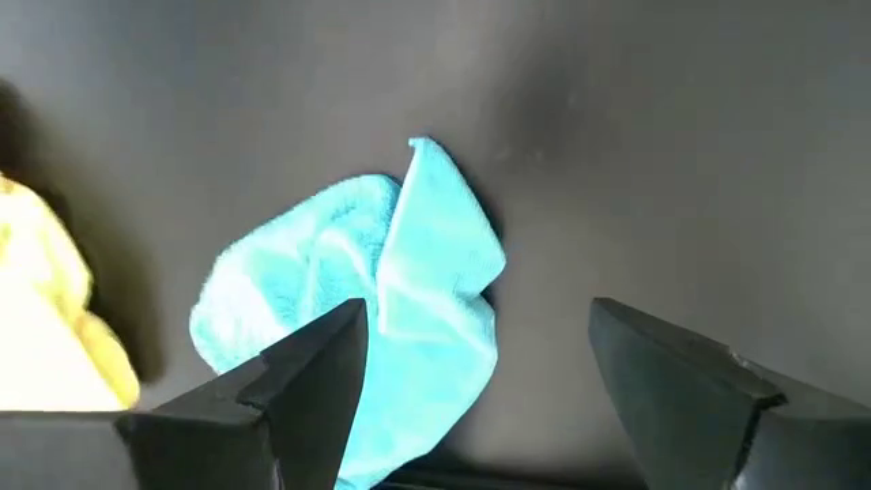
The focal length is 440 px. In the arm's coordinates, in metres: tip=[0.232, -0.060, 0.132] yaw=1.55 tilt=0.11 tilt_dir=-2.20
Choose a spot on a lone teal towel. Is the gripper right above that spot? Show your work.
Lone teal towel: at (368, 285)
Going straight down, the gripper lands at: (482, 218)
Gap right in the image ≈ -0.060 m
Gap up in the image ≈ -0.035 m
Image right, in the arm's axes = (cos(yaw), sin(yaw)) = (cos(1.55), sin(1.55)) = (0.021, 1.000)
Image up, in the arm's axes = (-sin(yaw), cos(yaw)) = (-1.000, 0.021)
Move = gap right * image right + gap up * image up = -0.060 * (0.021, 1.000) + (-0.035) * (-1.000, 0.021) = (0.034, -0.061) m
New position = tip + move = (0.232, -0.060) + (0.034, -0.061) = (0.266, -0.121) m
Distance to move = sqrt(0.034^2 + (-0.061)^2) = 0.070 m
Lined up (within 0.02 m)? 0.070 >= 0.02, so no
